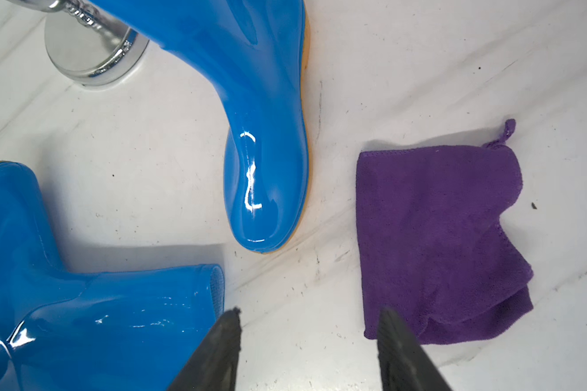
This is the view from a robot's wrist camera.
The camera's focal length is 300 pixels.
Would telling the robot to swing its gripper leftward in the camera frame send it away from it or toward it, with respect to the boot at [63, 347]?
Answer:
toward it
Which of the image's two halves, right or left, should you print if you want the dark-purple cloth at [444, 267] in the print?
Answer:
right
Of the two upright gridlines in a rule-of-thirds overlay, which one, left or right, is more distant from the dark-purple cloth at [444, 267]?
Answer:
left
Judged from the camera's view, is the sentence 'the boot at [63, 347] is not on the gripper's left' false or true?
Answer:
false
